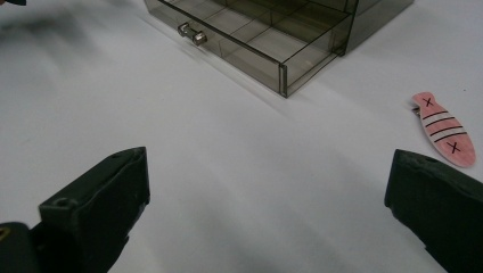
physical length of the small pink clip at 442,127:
2.2 inches
